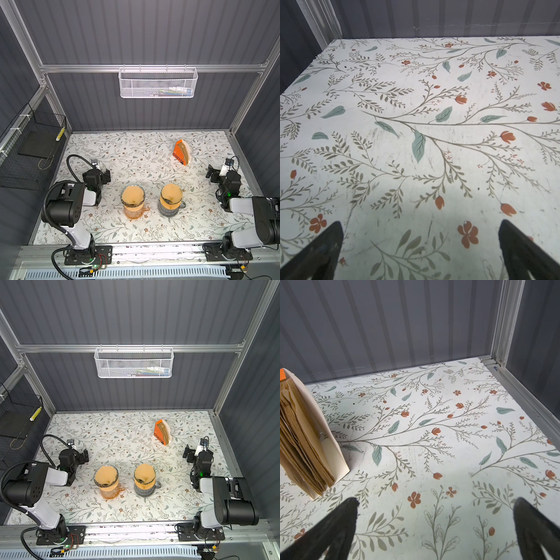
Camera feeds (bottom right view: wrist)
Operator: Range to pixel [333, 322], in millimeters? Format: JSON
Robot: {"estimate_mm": 387}
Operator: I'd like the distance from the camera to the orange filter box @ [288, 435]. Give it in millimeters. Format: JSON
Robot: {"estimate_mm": 198}
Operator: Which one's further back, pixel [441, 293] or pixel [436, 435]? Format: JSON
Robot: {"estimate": "pixel [441, 293]"}
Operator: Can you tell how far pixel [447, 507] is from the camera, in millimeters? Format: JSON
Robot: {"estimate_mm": 184}
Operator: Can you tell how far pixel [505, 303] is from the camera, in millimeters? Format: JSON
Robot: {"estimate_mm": 368}
